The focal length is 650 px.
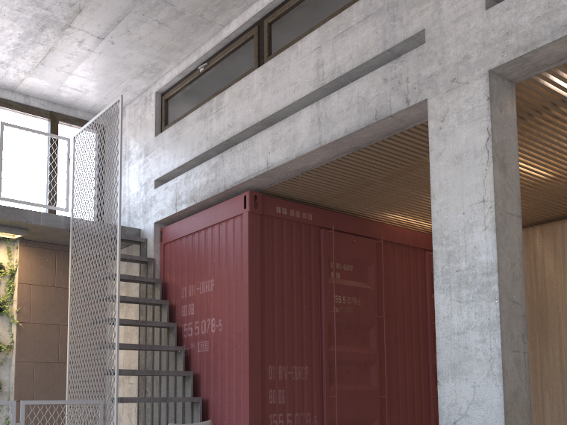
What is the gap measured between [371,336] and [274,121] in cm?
279

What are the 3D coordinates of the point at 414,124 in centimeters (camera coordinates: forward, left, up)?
(566, -108, 71)

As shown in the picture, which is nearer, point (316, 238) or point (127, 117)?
point (316, 238)

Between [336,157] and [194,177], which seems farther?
[194,177]

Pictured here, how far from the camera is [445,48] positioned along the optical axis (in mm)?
5165

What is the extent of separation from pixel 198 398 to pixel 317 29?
3.90m

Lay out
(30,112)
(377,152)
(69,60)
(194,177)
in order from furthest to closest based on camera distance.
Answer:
1. (30,112)
2. (69,60)
3. (194,177)
4. (377,152)

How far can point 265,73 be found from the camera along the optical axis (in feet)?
22.9

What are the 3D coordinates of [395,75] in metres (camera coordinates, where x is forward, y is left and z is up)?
(5.52, -0.89, 1.07)

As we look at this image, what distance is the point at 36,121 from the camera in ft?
30.2

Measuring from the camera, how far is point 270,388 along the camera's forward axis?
667cm

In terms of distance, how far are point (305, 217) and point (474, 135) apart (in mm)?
2978

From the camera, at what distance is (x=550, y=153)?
636cm

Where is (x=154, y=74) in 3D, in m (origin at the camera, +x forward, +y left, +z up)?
(8.72, 1.65, 1.73)

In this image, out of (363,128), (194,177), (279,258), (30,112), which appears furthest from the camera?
(30,112)

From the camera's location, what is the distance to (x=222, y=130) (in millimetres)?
7446

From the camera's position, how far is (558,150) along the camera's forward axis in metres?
6.27

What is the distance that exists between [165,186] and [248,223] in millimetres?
1776

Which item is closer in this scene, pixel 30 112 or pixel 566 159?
pixel 566 159

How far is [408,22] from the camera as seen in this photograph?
5.52 metres

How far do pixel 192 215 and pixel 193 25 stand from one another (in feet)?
6.83

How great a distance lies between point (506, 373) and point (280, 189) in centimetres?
360

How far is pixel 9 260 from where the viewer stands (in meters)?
8.45
